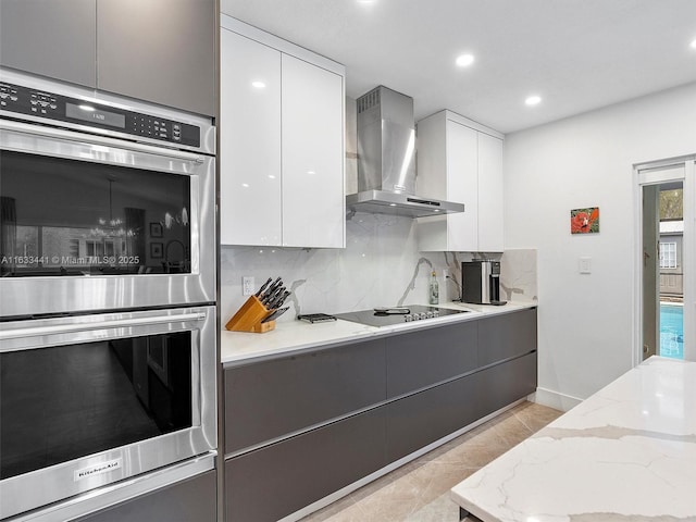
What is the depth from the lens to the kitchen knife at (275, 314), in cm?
212.1
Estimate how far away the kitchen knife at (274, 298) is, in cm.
209.2
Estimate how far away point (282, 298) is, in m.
2.102
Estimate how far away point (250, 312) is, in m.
2.014
